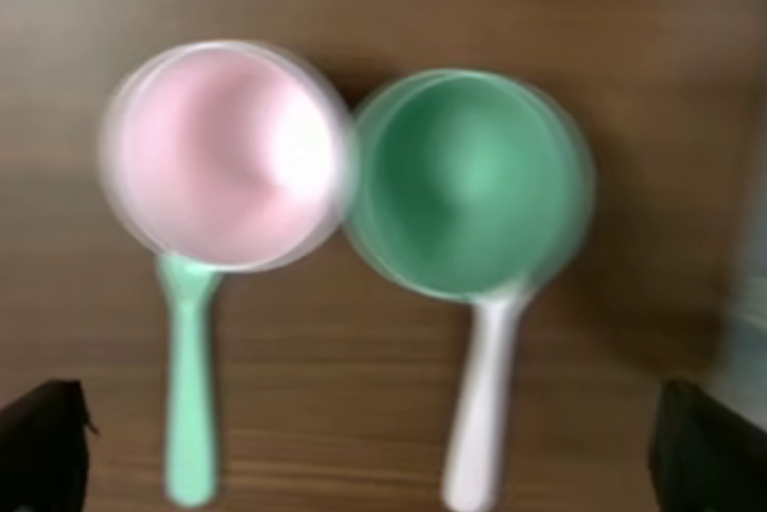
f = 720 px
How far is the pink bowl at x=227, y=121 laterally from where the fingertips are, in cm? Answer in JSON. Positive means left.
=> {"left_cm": 6.5}
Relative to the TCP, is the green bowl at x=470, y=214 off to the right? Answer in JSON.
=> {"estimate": true}
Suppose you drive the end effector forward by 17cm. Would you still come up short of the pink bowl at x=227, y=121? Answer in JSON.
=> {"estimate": true}
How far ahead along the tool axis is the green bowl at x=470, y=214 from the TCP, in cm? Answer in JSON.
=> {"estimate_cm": 20.2}
